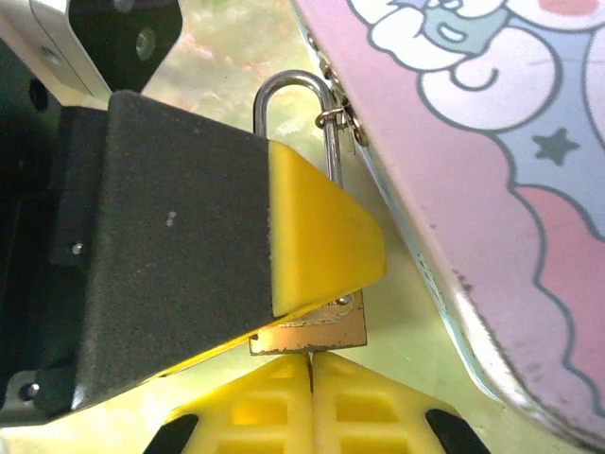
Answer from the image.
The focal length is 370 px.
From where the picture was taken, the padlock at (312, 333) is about 3.5 in away.
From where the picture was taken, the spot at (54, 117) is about 3.2 in away.
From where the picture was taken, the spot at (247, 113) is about 7.0 in away.
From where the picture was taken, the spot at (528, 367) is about 2.0 in away.
